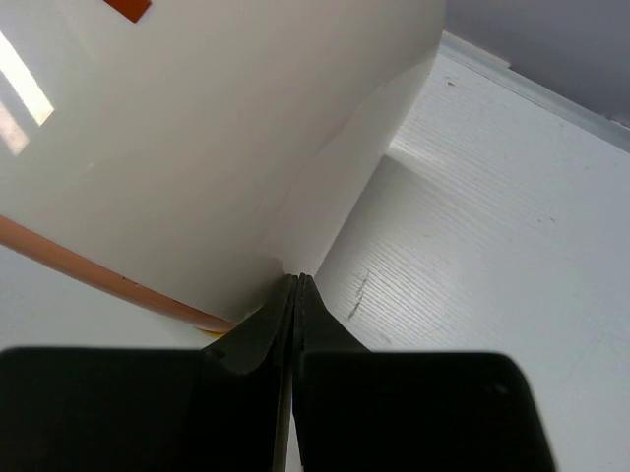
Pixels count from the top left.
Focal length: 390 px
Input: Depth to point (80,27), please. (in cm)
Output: 8.6 cm
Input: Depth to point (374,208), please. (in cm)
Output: 31.6 cm
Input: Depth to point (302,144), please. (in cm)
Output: 12.9 cm
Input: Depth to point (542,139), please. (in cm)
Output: 31.4 cm
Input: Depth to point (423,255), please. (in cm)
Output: 30.3 cm
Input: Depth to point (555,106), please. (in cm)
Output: 32.1 cm
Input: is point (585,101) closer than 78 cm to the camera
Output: Yes
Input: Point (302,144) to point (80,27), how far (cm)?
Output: 6.7 cm
